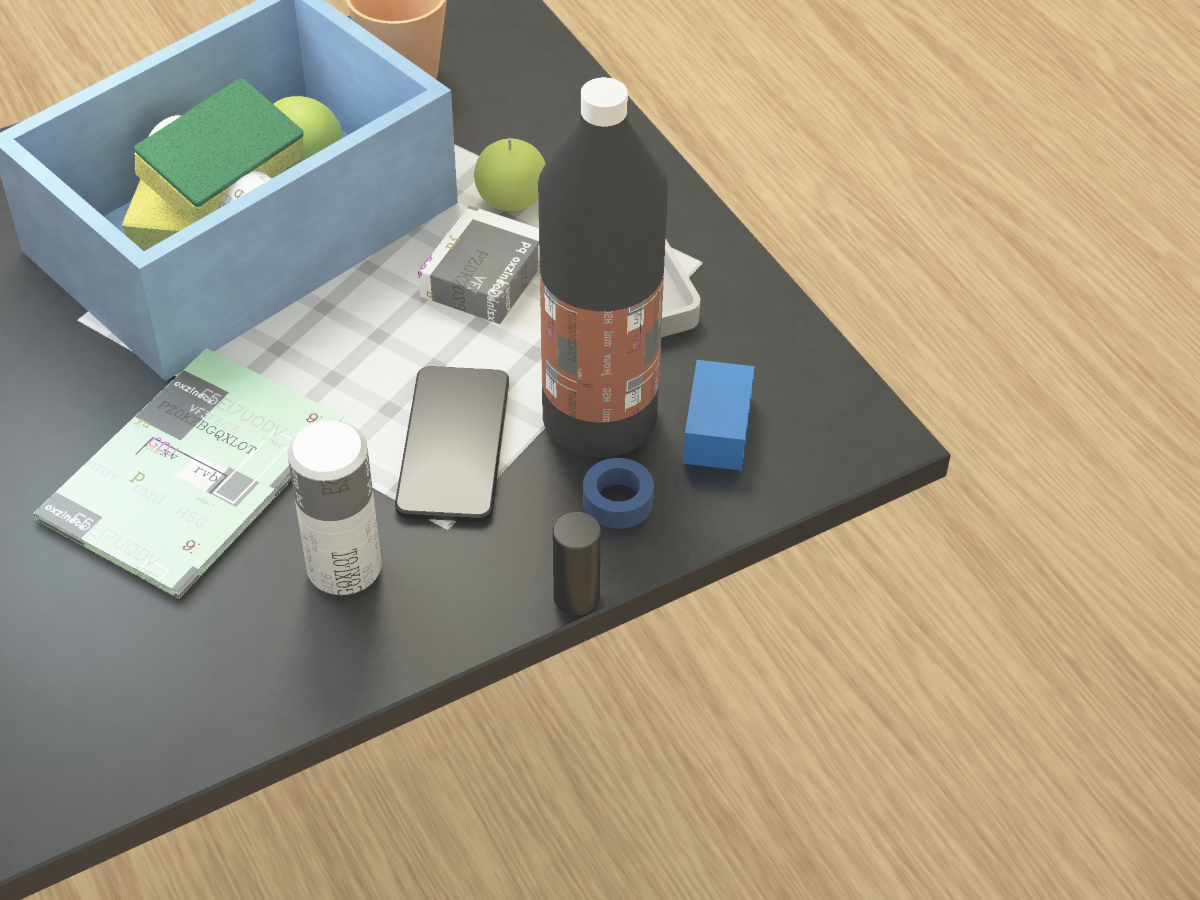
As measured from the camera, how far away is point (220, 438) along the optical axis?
1.476 meters

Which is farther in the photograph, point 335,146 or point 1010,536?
point 1010,536

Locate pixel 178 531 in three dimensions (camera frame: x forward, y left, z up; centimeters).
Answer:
(141.7, 30.3, -5.9)

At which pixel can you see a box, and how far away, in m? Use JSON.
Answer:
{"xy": [482, 265], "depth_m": 1.572}

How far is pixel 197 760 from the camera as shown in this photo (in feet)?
4.277

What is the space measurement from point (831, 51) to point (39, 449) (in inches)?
73.67

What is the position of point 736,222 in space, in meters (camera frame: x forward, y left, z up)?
(1.652, -0.115, 0.191)

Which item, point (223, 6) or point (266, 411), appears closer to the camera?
point (266, 411)

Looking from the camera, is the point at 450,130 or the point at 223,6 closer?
the point at 450,130

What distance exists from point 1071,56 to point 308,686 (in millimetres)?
2102

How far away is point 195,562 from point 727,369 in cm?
42.0

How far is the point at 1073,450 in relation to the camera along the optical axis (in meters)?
2.528

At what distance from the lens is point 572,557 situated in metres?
1.334

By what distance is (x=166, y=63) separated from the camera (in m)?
1.598

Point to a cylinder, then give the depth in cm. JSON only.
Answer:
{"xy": [576, 563], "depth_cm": 133.8}

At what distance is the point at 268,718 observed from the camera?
132.6 cm

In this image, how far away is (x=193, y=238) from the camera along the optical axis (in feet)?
4.783

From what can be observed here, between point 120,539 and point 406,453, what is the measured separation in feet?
0.710

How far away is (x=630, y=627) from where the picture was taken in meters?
2.339
